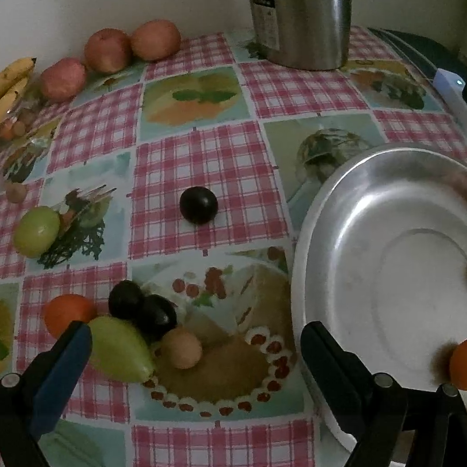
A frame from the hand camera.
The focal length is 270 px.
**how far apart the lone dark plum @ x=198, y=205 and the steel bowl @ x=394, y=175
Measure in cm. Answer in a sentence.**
In the real scene, the lone dark plum @ x=198, y=205 and the steel bowl @ x=394, y=175 are separated by 15.6 cm, point to point.

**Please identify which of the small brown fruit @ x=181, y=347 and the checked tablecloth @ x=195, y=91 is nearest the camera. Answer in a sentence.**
Looking at the small brown fruit @ x=181, y=347 and the checked tablecloth @ x=195, y=91, the camera sits closer to the small brown fruit.

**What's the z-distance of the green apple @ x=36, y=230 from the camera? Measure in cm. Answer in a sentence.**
Looking through the camera, the green apple @ x=36, y=230 is about 21.0 cm away.

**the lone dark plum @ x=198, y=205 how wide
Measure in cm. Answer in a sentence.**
The real-world width of the lone dark plum @ x=198, y=205 is close to 2.8 cm.

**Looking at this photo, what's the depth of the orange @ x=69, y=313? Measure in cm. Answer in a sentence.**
Relative to the camera, the orange @ x=69, y=313 sits at a depth of 16.6 cm.

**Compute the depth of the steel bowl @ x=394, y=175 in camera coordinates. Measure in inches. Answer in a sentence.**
The steel bowl @ x=394, y=175 lies at roughly 6.4 in from the camera.

